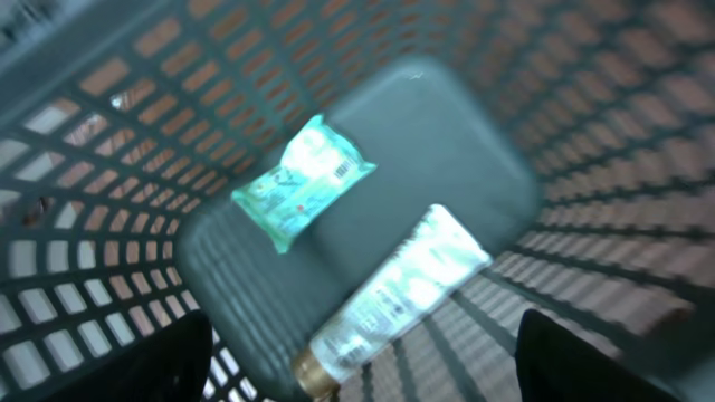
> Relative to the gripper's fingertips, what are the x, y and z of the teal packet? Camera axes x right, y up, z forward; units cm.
(-5.5, 5.6, 27.0)
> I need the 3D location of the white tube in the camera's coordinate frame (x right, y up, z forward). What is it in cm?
(3.6, -8.9, 34.5)
